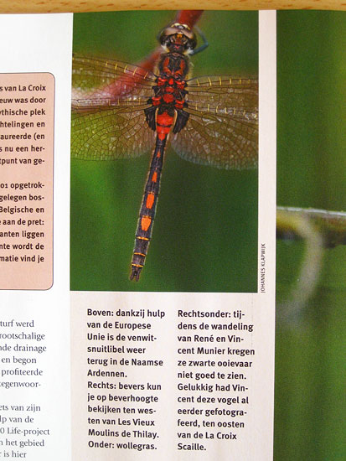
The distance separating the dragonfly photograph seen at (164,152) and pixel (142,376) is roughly 9.2 cm.
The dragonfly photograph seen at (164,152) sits 26.8 cm from the camera.
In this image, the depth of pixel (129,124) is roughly 26.9 cm.
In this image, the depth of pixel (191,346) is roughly 26.8 cm.
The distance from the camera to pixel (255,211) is 26.7 cm.
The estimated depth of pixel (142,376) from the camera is 26.9 cm.
